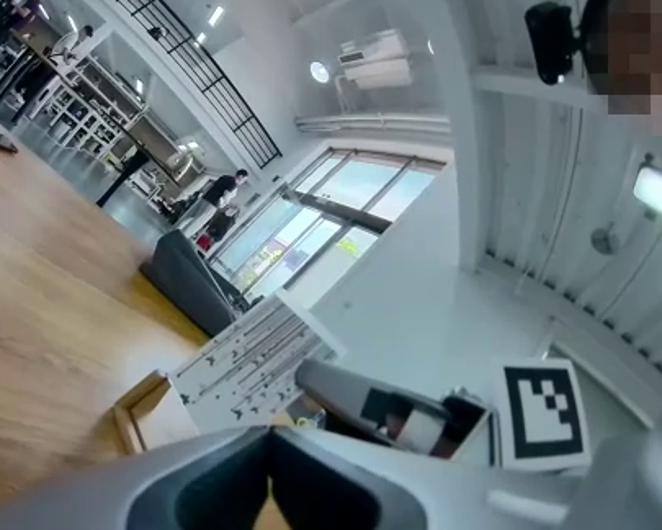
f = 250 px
| the card at x=249, y=357 depth estimate | 0.19 metres |
| estimated 3D distance, the card at x=249, y=357 to point x=474, y=172 | 2.17 metres |
| the holder at x=136, y=411 or point x=363, y=337 in front | the holder at x=136, y=411 |
